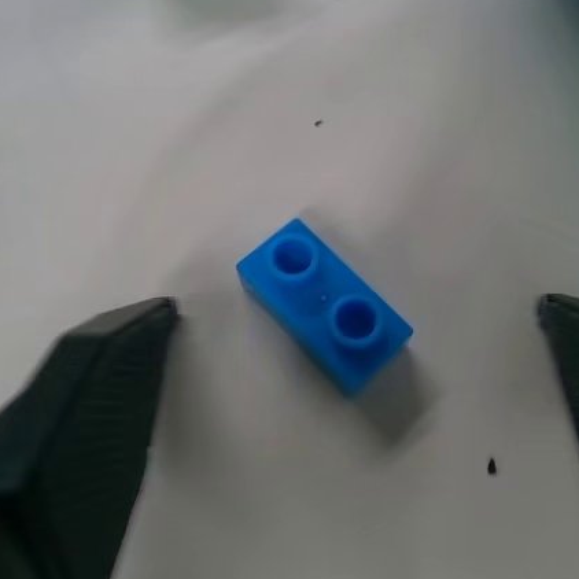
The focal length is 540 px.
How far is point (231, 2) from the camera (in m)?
0.130
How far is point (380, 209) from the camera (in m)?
0.112
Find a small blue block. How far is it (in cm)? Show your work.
Pixel: (347, 328)
Edge pixels: (262, 245), (382, 365)
Apparent size = √((382 - 262)² + (365 - 245)²) = 170 px
Physical size ≈ 2.9 cm
Depth = focal length × physical size / apparent size = 540 × 2.9 / 170 = 9.2 cm
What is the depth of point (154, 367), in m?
0.086
